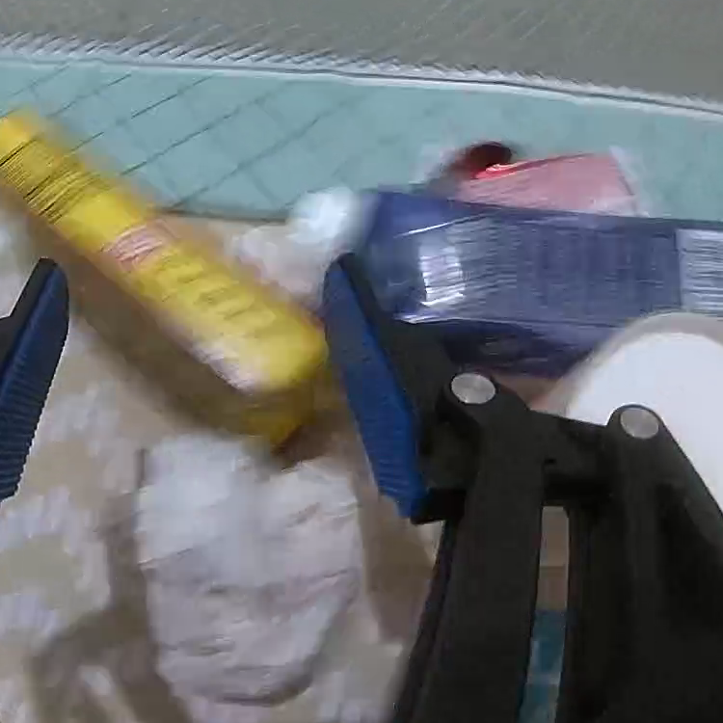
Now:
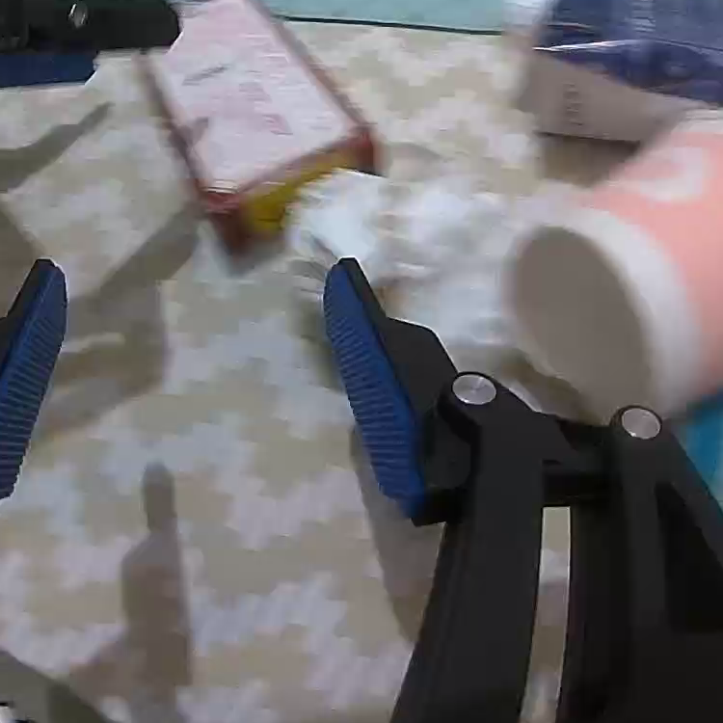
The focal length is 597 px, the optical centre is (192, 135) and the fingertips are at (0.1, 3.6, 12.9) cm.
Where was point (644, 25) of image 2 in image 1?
[474, 291]
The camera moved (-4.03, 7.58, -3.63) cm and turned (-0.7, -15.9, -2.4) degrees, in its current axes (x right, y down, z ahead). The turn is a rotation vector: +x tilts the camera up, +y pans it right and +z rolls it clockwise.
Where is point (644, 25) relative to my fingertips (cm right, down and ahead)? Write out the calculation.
In image 1: (474, 291)
Lens distortion: too large to triangulate
Estimated depth ≈ 14.2 cm
Right of the camera ≈ 13.9 cm
Down from the camera ≈ -3.4 cm
Offset = (right, down, depth) − fingertips = (13.9, -3.4, 14.2) − (0.1, 3.6, 12.9) = (13.8, -7.0, 1.3) cm
Between the fingers? no
